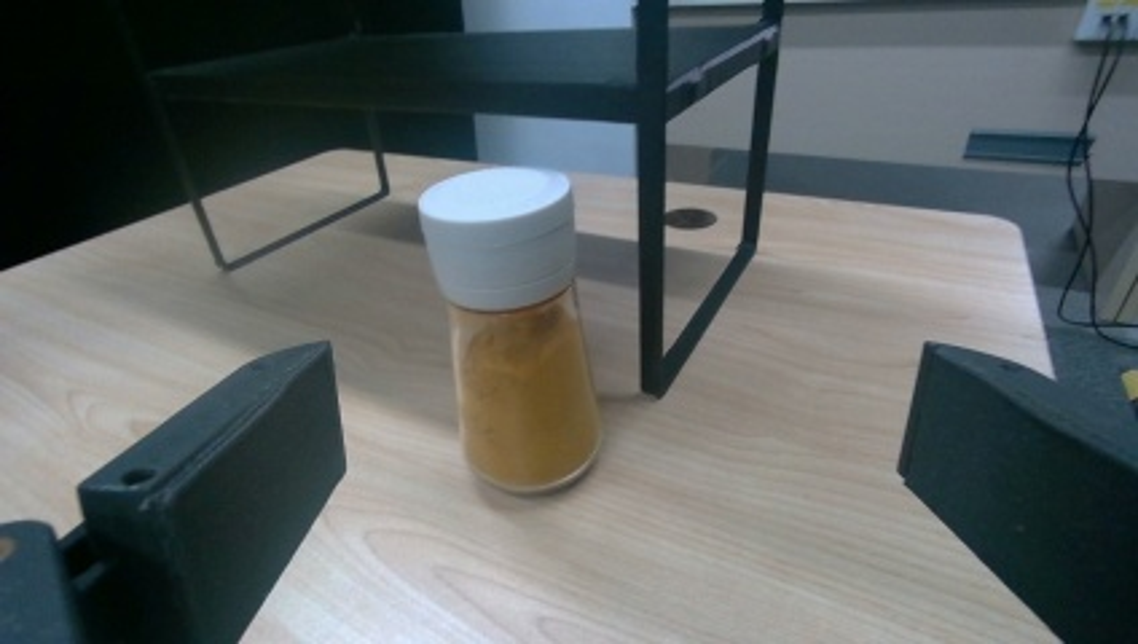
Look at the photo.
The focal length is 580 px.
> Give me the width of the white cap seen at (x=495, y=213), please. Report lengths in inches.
2.3 in.
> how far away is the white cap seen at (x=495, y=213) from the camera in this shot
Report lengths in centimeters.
21.7 cm.
